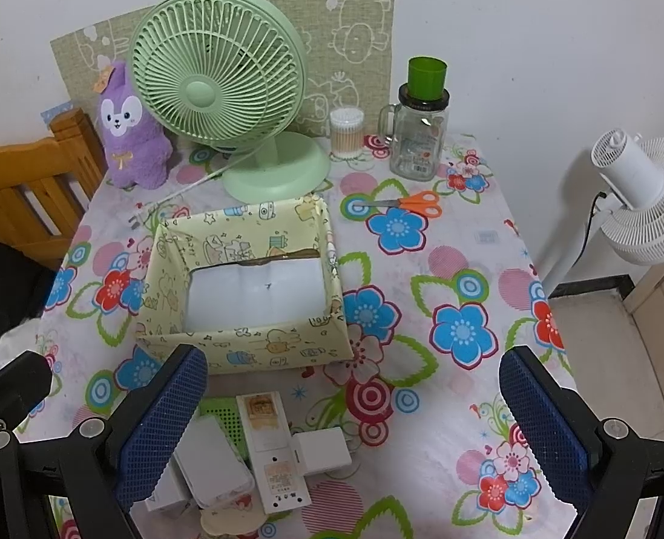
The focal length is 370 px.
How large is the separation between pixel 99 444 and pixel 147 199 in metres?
0.590

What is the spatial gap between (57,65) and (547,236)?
1.217 m

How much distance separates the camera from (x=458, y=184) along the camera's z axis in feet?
1.805

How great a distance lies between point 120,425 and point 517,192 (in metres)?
0.877

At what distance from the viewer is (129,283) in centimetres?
46.9

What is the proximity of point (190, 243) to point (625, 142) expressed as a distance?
0.718 meters

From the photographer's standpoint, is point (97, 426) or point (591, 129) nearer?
point (97, 426)

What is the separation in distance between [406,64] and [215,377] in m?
0.542

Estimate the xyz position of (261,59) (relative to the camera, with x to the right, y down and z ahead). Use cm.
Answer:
(-7.3, -20.5, 32.1)

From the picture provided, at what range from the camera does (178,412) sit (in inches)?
3.77

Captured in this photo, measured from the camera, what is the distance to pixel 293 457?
313 millimetres

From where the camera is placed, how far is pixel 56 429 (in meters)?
0.339

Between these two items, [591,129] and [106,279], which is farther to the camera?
[591,129]

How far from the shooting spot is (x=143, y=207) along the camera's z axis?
55.9 cm

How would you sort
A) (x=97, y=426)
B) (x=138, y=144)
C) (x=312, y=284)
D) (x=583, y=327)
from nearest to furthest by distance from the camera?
1. (x=97, y=426)
2. (x=312, y=284)
3. (x=138, y=144)
4. (x=583, y=327)

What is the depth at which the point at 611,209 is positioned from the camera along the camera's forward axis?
58.9 cm

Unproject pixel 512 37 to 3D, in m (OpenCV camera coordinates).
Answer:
(0.303, -0.388, 0.484)

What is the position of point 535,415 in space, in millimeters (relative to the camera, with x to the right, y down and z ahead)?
(55, 41, 85)

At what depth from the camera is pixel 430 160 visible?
51.5cm

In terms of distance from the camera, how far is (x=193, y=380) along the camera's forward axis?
0.353ft

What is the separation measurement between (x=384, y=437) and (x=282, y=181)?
1.247 ft

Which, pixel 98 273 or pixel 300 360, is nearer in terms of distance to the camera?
pixel 300 360

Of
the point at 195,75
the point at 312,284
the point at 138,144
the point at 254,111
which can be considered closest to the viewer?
the point at 195,75
